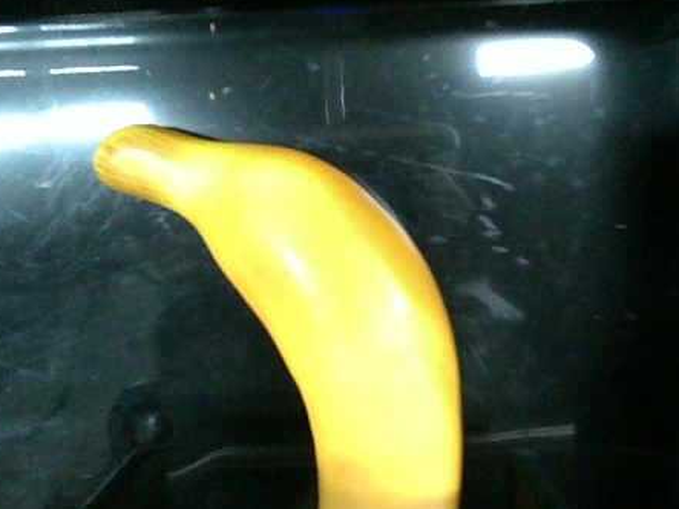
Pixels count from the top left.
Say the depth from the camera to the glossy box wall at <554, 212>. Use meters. The depth is 0.151 m.
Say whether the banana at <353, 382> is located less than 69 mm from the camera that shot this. no
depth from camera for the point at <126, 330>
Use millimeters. Around 162 mm.
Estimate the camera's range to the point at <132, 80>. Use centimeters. Roughly 15.1 cm.
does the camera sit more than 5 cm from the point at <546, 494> yes
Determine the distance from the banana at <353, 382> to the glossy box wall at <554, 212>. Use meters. Looks like 0.070 m.
